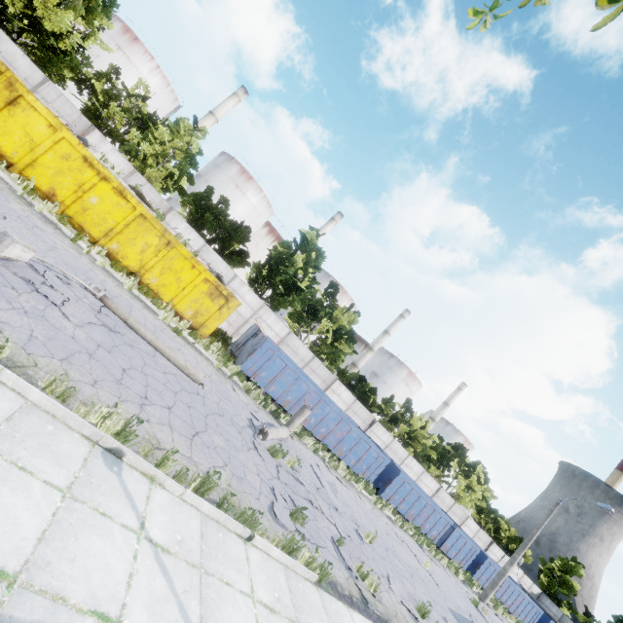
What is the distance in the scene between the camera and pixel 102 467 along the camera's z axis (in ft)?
13.7

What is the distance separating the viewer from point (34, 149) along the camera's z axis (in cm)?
1173

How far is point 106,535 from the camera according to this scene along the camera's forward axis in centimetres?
346

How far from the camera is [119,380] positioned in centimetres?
625

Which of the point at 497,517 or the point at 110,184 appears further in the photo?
the point at 497,517

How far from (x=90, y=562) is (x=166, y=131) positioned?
934 inches

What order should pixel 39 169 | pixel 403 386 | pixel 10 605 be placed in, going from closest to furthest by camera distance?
pixel 10 605, pixel 39 169, pixel 403 386

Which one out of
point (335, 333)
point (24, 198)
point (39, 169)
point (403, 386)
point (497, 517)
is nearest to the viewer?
point (24, 198)

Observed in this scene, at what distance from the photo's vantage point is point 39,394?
409 cm

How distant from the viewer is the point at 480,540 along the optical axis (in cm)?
3522

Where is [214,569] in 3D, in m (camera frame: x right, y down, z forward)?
(-1.34, 3.58, 4.32)

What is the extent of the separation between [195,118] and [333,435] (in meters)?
22.5

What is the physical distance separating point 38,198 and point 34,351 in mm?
9656

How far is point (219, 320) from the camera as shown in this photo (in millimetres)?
14922

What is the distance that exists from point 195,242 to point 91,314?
1428cm

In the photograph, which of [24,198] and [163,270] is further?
[163,270]

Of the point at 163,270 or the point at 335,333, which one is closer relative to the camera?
the point at 163,270

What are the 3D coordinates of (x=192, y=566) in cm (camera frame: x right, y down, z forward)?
(-156, 332, 407)

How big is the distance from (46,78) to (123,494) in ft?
75.8

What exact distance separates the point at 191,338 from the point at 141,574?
10543 mm

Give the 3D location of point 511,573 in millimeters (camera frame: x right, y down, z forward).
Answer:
(24503, 32135, 38156)

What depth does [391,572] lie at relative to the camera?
10453mm

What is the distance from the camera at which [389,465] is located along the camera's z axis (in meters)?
21.4
